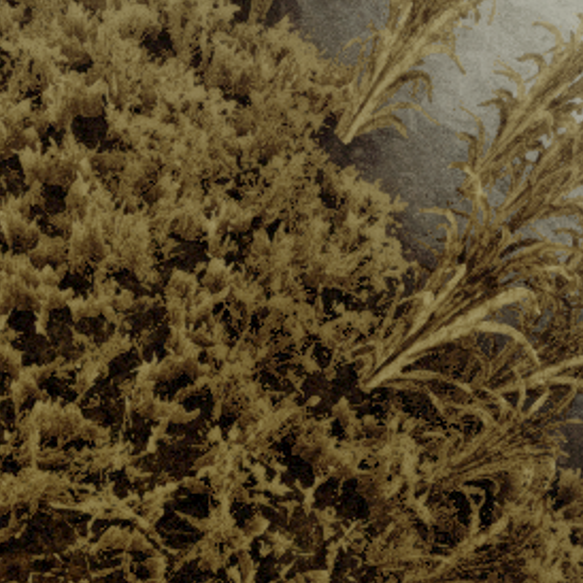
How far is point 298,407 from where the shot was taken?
4.24 meters

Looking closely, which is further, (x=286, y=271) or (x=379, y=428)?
(x=286, y=271)

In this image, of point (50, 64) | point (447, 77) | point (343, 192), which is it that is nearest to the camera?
point (50, 64)

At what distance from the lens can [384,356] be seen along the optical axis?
4.42 metres

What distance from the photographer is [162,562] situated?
3526 millimetres

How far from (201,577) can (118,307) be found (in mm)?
1769

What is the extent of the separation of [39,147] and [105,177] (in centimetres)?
44

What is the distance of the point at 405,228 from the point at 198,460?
2.76 meters

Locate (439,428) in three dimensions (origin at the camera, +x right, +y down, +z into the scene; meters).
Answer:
(0.95, 0.89, 4.20)

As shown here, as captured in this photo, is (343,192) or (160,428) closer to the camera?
(160,428)

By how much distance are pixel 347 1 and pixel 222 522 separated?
5383mm

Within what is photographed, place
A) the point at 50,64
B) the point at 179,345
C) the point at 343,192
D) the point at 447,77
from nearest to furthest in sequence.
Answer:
the point at 179,345, the point at 50,64, the point at 343,192, the point at 447,77

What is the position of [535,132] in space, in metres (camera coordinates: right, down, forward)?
(1.99, -1.25, 5.57)

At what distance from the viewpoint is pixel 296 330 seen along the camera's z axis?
162 inches

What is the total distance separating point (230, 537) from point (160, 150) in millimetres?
2574

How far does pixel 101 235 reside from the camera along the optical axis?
4.35 meters

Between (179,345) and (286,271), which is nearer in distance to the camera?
(179,345)

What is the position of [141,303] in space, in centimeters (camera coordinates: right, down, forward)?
(-96, 10, 454)

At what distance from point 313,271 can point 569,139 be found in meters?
2.43

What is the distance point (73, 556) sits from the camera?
365 cm

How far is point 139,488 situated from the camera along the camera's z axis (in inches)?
155

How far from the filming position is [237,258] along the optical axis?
5.00 meters

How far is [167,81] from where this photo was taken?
5.20m
